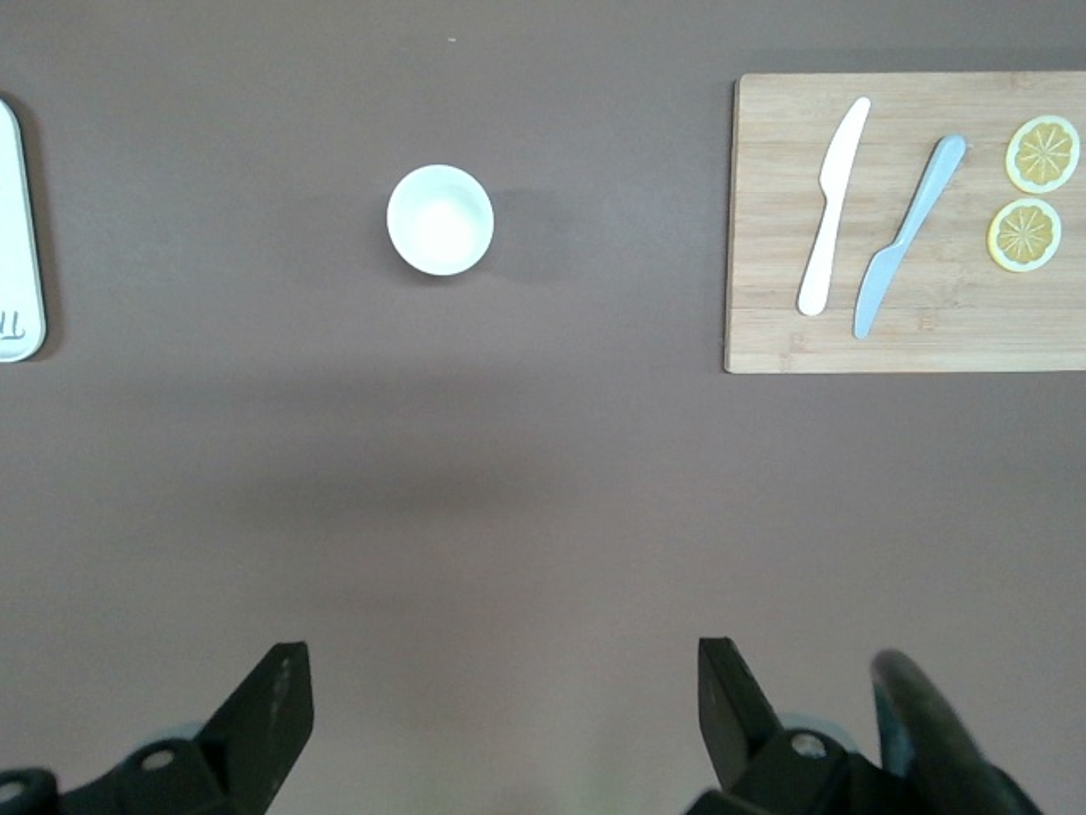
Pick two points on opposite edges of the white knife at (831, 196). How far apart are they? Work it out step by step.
True span ≈ 17.0 cm
Endpoints: (806, 314), (853, 102)
Span in pixels = √((853 − 806)² + (314 − 102)²) = 217 px
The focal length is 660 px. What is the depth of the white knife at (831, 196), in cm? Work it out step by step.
Depth = focal length × true span ÷ span in pixels = 660 × 17.0 ÷ 217 = 51.7 cm
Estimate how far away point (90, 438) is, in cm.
57.9
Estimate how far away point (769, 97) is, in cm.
51.8
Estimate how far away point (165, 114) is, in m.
0.529
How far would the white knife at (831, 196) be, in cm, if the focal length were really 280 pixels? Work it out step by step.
Depth = focal length × true span ÷ span in pixels = 280 × 17.0 ÷ 217 = 21.9 cm
